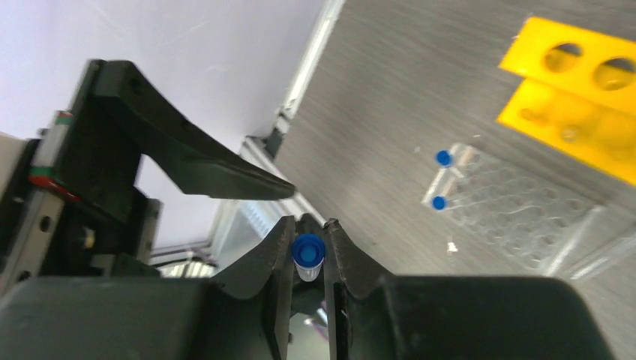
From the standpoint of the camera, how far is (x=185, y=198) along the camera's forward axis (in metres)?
0.636

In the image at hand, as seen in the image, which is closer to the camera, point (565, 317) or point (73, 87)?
point (565, 317)

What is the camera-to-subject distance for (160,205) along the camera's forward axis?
20.6 centimetres

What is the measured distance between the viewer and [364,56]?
0.443m

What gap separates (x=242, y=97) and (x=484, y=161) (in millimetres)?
408

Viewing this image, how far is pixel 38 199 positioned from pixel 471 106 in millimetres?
368

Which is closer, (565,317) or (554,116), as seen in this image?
(565,317)

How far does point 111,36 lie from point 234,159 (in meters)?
0.346

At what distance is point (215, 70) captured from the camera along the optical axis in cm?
51.5

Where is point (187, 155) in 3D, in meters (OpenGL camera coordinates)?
(-0.067, 0.015, -0.171)

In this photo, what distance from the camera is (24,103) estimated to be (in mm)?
388

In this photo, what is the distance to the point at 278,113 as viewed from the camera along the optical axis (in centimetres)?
61.1

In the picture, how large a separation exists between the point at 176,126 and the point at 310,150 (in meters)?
0.363

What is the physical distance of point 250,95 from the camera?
1.904 feet

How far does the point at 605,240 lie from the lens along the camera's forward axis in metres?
0.277

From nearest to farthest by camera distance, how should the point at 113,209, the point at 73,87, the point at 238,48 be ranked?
the point at 113,209
the point at 73,87
the point at 238,48

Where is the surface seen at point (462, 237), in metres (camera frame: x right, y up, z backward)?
(0.166, -0.060, -0.361)
